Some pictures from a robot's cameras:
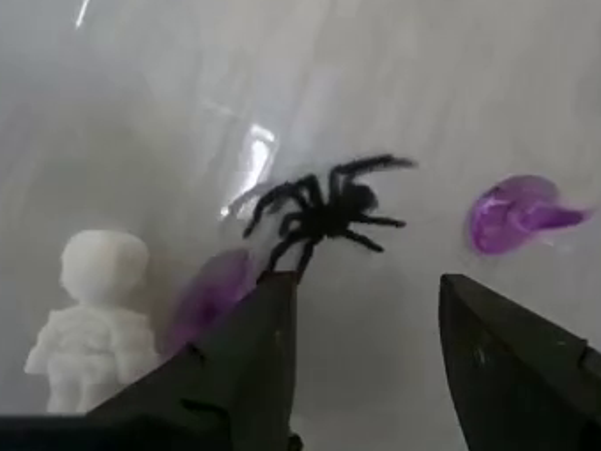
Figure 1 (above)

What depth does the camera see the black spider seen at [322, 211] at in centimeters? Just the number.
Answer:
11.4
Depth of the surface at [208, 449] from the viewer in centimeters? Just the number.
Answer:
5.2
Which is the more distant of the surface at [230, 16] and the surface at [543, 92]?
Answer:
surface at [543, 92]
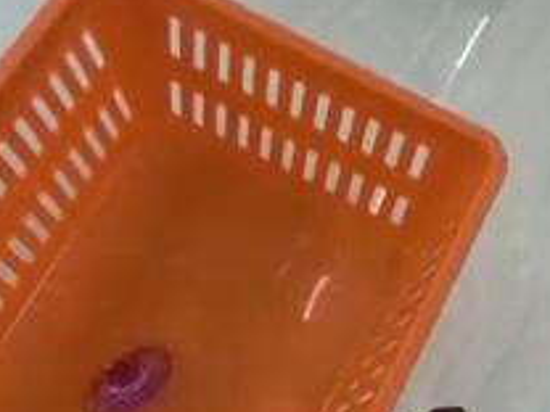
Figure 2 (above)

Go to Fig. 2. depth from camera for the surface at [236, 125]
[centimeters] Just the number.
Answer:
24.5
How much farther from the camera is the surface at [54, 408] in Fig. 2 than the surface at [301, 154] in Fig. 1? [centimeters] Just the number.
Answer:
12.3
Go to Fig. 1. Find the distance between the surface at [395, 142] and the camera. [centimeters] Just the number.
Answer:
11.9
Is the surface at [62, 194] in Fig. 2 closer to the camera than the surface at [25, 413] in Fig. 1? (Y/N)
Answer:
N
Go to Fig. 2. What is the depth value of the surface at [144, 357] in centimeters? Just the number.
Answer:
24.0
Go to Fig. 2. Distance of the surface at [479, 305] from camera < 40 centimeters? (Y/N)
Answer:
Y
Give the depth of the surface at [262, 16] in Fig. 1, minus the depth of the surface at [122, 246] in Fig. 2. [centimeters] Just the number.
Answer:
-14.3
